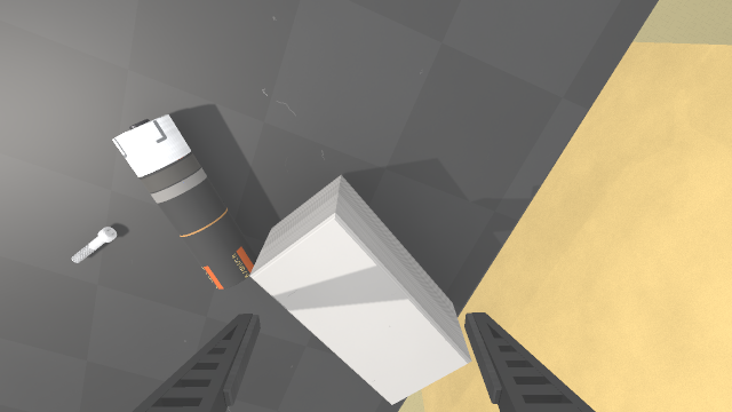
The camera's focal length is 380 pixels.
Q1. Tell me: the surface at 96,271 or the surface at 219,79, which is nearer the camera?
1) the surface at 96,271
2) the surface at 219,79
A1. 2

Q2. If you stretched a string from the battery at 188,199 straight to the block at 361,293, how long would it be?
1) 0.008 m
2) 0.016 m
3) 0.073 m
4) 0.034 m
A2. 3

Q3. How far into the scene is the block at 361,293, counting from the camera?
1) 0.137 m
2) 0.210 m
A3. 1

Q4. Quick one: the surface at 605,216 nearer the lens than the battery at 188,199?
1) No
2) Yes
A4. 1

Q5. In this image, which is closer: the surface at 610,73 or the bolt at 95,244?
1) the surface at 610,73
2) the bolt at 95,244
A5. 1

